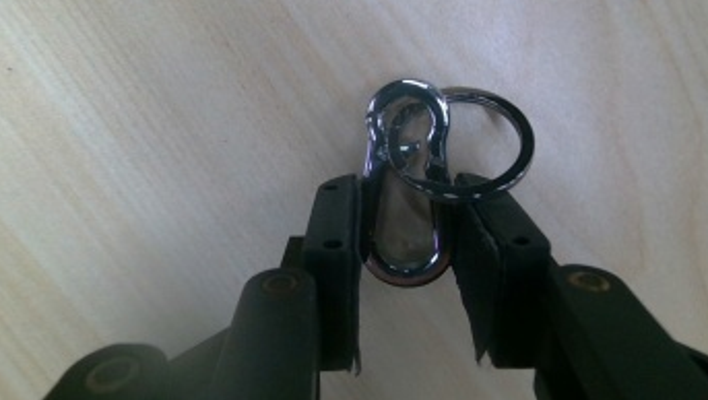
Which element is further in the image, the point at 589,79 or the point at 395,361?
the point at 395,361

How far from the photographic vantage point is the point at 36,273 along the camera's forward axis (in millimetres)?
123

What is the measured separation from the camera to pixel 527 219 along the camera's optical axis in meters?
0.077

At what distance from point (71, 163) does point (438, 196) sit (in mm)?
93

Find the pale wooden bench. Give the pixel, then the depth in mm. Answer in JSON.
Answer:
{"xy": [135, 93], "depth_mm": 108}

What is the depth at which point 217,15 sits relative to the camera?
102mm

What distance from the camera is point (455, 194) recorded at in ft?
0.267

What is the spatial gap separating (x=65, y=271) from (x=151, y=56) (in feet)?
0.207

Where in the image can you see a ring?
(488, 139)

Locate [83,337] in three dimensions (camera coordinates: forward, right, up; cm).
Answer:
(12.8, -7.6, -3.8)

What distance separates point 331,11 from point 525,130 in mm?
51

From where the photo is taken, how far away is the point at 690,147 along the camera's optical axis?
0.104 m

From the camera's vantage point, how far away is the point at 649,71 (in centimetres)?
10.0

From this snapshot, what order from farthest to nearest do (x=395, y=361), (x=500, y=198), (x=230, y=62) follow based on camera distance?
(x=395, y=361) > (x=230, y=62) > (x=500, y=198)

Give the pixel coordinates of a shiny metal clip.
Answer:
[407,180]

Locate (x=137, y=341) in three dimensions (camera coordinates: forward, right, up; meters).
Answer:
(0.128, -0.061, -0.040)

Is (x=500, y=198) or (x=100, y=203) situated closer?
(x=500, y=198)

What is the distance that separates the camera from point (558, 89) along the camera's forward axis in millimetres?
102

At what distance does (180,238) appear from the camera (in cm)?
11.8

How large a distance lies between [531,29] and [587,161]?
1.36 inches
